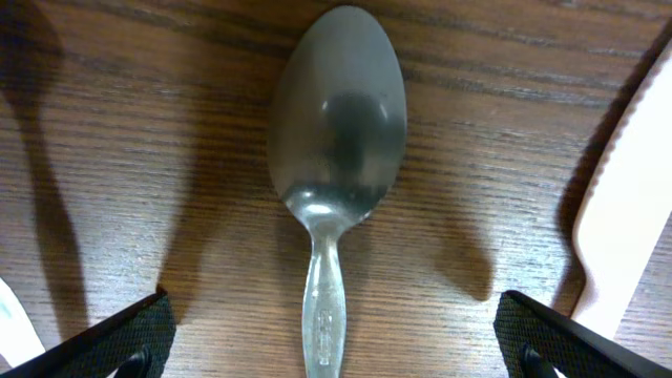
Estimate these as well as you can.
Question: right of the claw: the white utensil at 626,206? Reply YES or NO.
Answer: YES

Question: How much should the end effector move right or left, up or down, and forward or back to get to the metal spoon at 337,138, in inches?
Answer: It's 0.0 in to the right, 2.0 in up and 0.3 in back.

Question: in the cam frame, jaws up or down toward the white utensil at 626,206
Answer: Up in the wrist-cam view.

